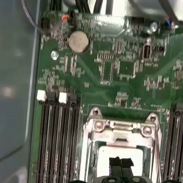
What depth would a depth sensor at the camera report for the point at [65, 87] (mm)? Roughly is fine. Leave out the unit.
195
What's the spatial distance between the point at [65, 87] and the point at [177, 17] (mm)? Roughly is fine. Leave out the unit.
135
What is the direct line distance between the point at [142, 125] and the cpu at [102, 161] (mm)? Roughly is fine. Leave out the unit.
51
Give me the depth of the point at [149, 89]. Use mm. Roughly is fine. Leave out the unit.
183
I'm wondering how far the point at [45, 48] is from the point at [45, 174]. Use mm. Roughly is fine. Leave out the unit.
127
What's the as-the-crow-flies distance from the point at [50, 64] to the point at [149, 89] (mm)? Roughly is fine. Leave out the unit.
101
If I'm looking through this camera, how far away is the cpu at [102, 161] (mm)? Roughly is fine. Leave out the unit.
182
